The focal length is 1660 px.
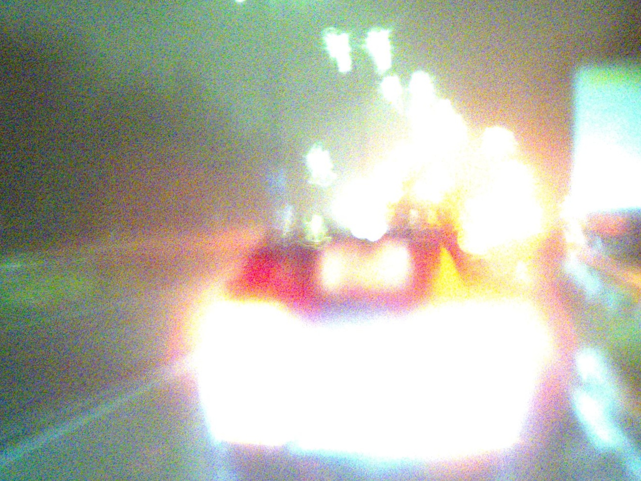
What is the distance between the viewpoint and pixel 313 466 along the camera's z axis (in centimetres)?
802

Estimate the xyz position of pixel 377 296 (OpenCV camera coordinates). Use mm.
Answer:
(278, 272, 8133)

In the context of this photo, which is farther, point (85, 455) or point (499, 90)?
point (499, 90)

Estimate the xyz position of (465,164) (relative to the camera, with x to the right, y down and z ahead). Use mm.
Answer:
(3499, -1811, 40282)

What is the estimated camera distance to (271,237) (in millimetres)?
8094

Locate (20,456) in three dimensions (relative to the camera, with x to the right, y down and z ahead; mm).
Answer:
(-1907, 1367, 10565)

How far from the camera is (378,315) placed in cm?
801

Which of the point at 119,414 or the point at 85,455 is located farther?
the point at 119,414

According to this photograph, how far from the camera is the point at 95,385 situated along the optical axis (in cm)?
1496

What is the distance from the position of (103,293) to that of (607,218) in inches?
550

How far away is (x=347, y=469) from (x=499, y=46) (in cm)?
3302

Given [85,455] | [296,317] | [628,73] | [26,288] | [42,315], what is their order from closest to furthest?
[296,317]
[85,455]
[42,315]
[26,288]
[628,73]

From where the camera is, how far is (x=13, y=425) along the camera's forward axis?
12476 mm

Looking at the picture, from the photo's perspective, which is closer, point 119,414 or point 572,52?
point 119,414

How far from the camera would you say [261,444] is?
26.3 ft

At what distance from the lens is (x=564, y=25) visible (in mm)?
39995

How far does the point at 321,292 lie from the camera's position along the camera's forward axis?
8.07 metres

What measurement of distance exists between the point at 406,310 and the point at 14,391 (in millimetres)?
7316

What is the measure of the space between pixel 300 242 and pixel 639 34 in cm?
3235

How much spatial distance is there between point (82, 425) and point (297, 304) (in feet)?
15.5

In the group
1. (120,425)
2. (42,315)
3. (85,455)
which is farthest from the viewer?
(42,315)

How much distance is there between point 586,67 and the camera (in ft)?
131

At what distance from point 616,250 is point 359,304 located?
32.7m
